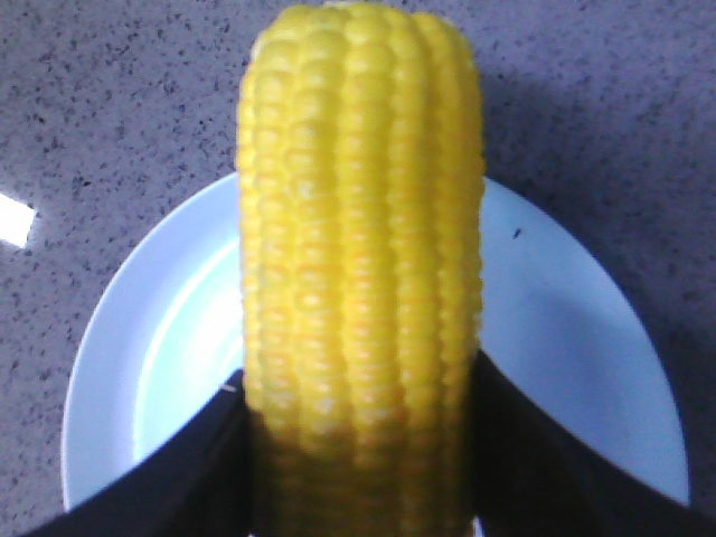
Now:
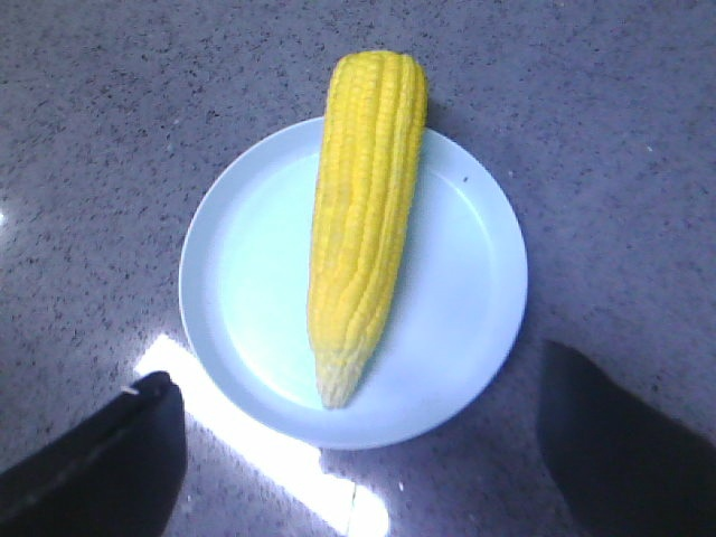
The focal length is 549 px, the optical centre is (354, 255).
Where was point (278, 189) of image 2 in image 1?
[201, 299]
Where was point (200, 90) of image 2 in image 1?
[55, 144]
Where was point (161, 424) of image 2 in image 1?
on the gripper
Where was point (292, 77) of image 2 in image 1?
[188, 92]
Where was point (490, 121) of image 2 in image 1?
[544, 100]
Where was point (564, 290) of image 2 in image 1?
out of view
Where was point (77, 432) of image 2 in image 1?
on the gripper
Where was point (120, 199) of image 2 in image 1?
out of view
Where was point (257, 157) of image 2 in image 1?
[151, 259]
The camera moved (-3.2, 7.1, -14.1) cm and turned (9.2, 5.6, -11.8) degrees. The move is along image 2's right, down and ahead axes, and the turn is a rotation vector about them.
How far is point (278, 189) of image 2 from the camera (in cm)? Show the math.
Same point in image 1: (201, 299)
Lens distortion: small
With the camera's turn undone = (201, 299) rotated by (-9.2, -5.6, 11.8) degrees = (122, 352)
Disparity in y = 352 − 189 = 163 px
Pixels from centre = 352 − 255 = 97 px
Depth = (focal length × move down − pixels from centre × move ahead) / disparity = (549 × 7.1 − 97 × (-14.1)) / 163 = (3897.9 − (-1367.7)) / 163 = 5265.6 / 163 = 32.3 cm
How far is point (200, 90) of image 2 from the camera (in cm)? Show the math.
Same point in image 1: (55, 144)
Lens distortion: small
With the camera's turn undone = (55, 144) rotated by (-9.2, -5.6, 11.8) degrees = (13, 164)
Disparity in x = 13 − 200 = -187 px
Pixels from centre = 13 − 354 = -341 px
Depth = (focal length × move right − pixels from centre × move ahead) / disparity = (549 × (-3.2) − (-341) × (-14.1)) / (-187) = (-1756.8 − 4808.1) / (-187) = -6564.9 / (-187) = 35.1 cm
